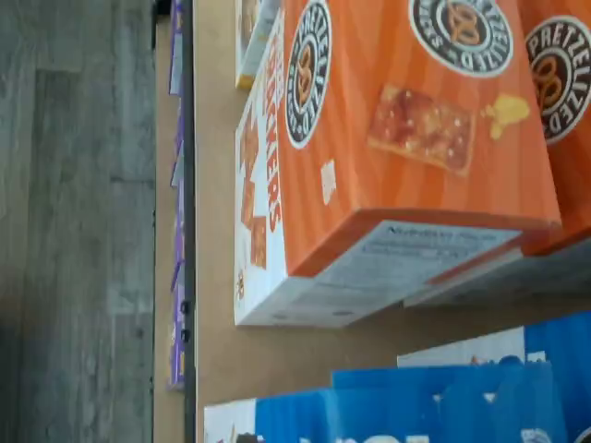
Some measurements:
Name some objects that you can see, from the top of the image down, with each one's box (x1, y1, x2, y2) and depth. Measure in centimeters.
orange cracker box: [235, 0, 561, 327]; 16.5 cm
purple package: [169, 0, 183, 96]; 95.3 cm
orange cracker box: [405, 0, 591, 305]; 24.4 cm
white and yellow box: [235, 0, 281, 89]; 34.1 cm
purple package: [171, 180, 185, 289]; 83.0 cm
purple package: [168, 279, 186, 389]; 76.2 cm
blue snack package: [398, 312, 591, 443]; 22.9 cm
blue snack package: [204, 365, 566, 443]; 12.6 cm

